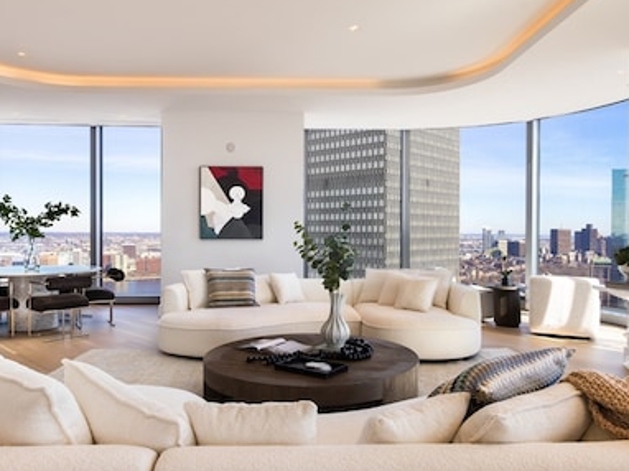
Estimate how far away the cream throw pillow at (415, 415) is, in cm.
152.0
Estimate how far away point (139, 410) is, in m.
1.492
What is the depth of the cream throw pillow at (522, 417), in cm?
147.6
